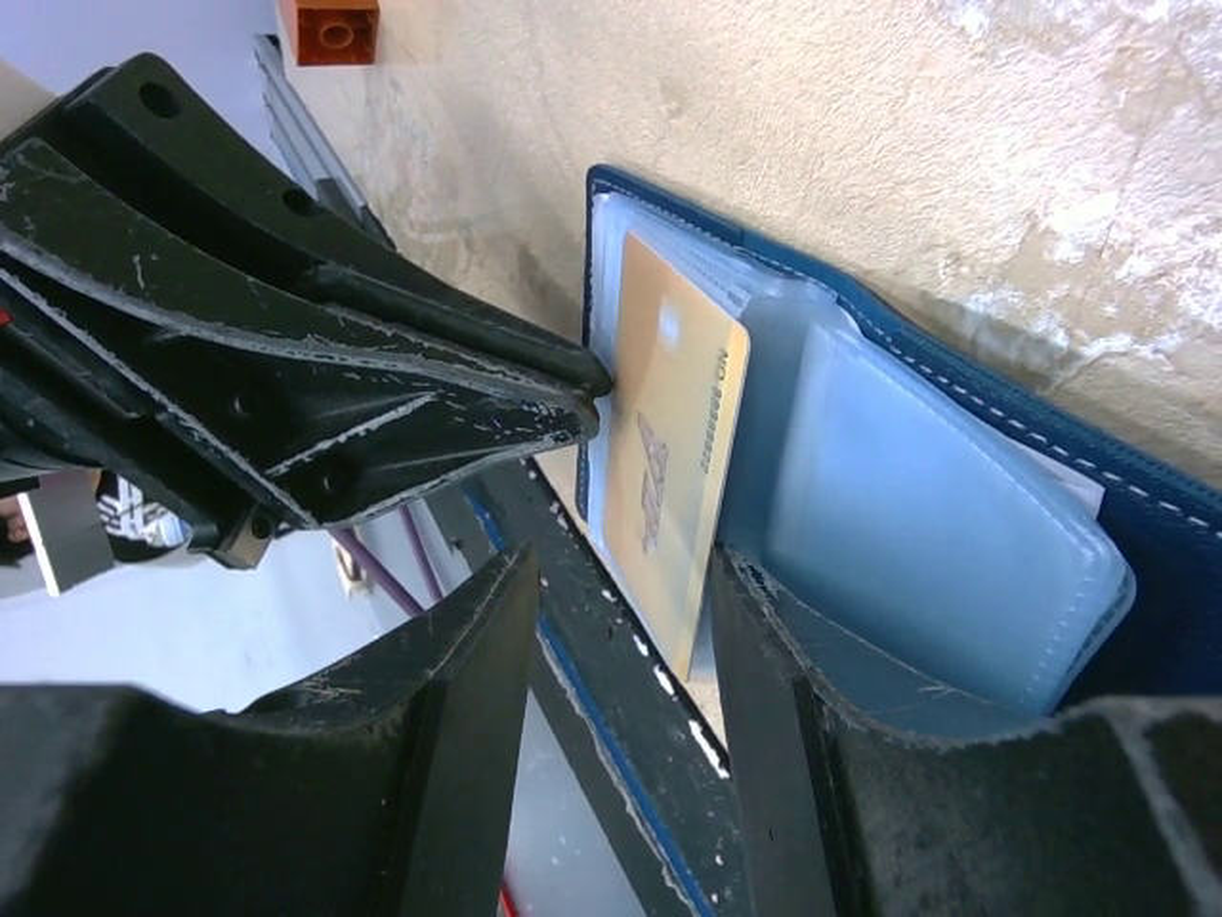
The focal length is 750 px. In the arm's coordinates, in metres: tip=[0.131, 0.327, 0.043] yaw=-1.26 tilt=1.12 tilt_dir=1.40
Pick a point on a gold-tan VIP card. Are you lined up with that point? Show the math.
Gold-tan VIP card: pixel (680, 352)
Where the gripper would land if lowered straight down: (681, 542)
Offset right in the image ≈ -0.003 m
Offset up in the image ≈ 0.040 m
Image right, in the arm's axes = (cos(yaw), sin(yaw)) = (cos(-1.26), sin(-1.26)) = (0.306, -0.952)
Image up, in the arm's axes = (-sin(yaw), cos(yaw)) = (0.952, 0.306)
Move = offset right · image right + offset up · image up = -0.003 · (0.306, -0.952) + 0.040 · (0.952, 0.306) = (0.037, 0.015) m
New position = tip + move = (0.131, 0.327) + (0.037, 0.015) = (0.168, 0.342) m
Length of the move = √(0.037² + 0.015²) = 0.040 m
Lined up (within 0.02 m)? 0.040 ≥ 0.02, so no
